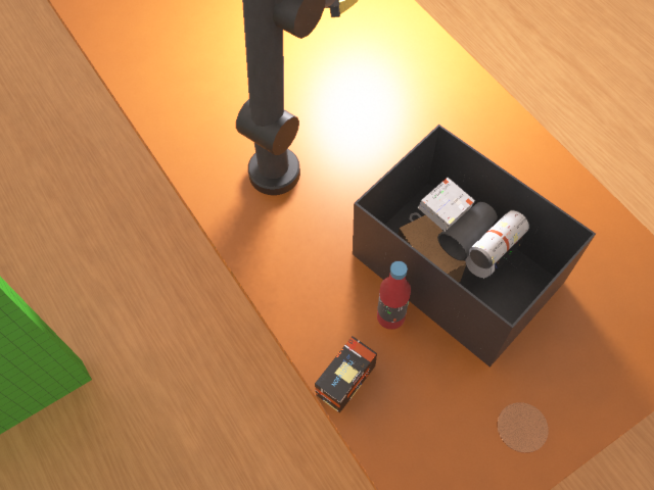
1. What distance separates the cup seen at column 467, row 231 from the camera? [cm] Format: JSON
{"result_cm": 143}
2. Is distance camera to the box seen at column 446, row 204 smaller than 80 centimeters? Format: JSON
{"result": false}
3. Depth of the bottle seen at column 393, row 297 from the viewer? [cm] Format: JSON
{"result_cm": 139}
4. Give me the depth of the can seen at column 499, row 239. [cm] Format: JSON
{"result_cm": 140}
5. Depth of point column 102, row 142 from the viewer? [cm] Format: JSON
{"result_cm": 265}
